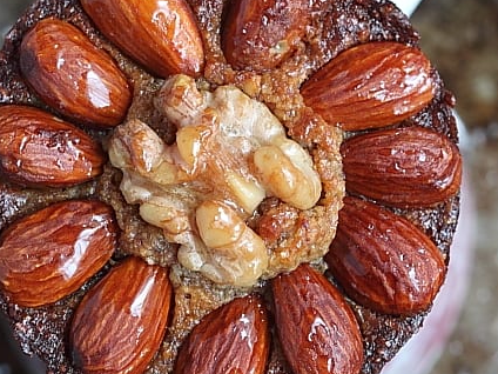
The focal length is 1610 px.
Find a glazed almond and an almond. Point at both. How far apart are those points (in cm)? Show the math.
Glazed almond: at (371, 86), depth ≈ 28.4 cm
Almond: at (317, 332), depth ≈ 28.0 cm
Offset in the image plane ≈ 4.4 cm
Depth offset = 28.4 - 28.0 = 0.4 cm
Straight-line distance = √(offset in the image plane² + depth offset²) = √(4.4² + 0.4²) = 4.4 cm
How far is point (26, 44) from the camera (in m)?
0.28
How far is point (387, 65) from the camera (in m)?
0.28
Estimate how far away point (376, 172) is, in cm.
28.5
